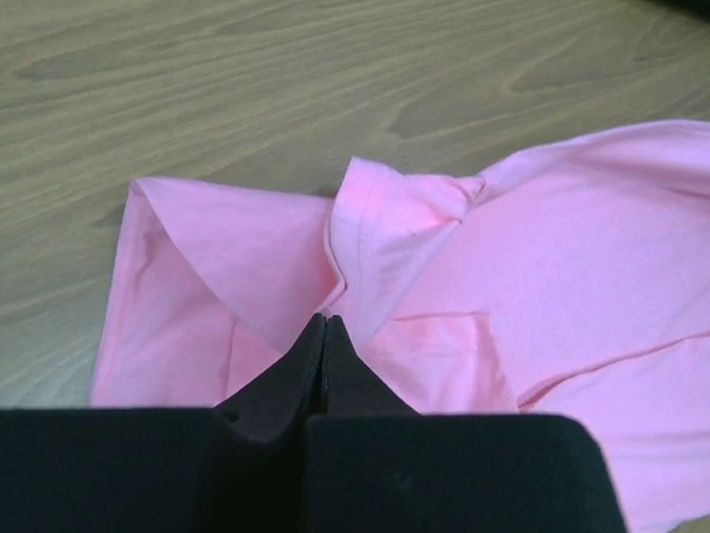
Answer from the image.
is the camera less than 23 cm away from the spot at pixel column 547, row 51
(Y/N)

N

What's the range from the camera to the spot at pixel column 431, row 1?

35.5 cm

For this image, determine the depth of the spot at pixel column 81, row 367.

24.6 cm

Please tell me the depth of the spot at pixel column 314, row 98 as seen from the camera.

31.2 cm

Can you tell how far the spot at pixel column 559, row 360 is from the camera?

33.2 cm

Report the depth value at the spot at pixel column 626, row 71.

40.3 cm

